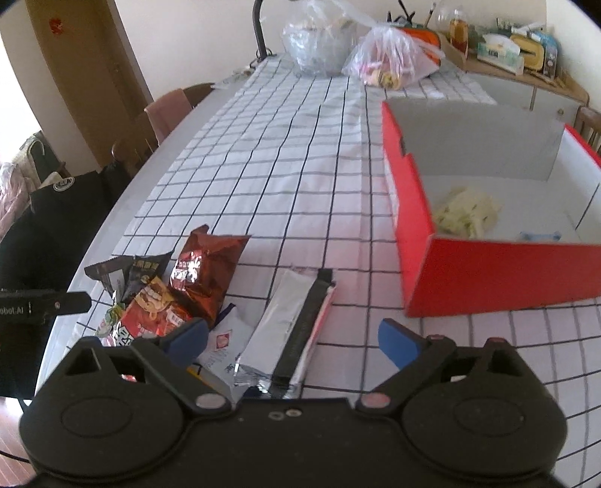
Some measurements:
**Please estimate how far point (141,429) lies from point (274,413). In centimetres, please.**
~2.9 cm

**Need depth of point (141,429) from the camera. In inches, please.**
~1.7 in

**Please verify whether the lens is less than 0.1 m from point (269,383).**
no

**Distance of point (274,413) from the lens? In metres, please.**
~0.054 m

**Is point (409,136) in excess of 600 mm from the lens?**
no

